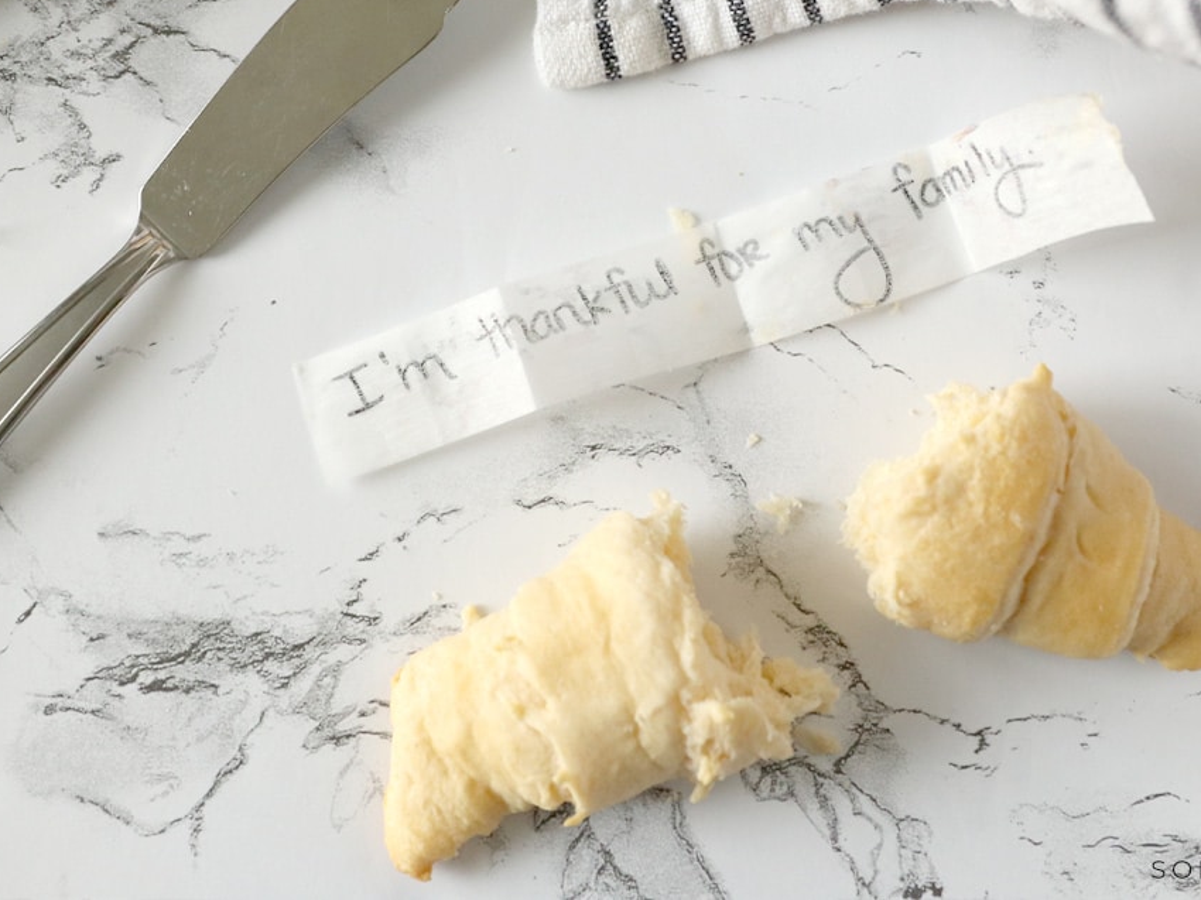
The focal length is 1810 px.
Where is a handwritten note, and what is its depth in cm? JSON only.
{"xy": [722, 287], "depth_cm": 30.1}
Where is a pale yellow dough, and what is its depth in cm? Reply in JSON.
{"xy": [582, 697], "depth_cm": 27.0}
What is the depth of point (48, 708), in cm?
29.8
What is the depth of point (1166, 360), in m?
0.30
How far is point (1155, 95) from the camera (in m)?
0.30
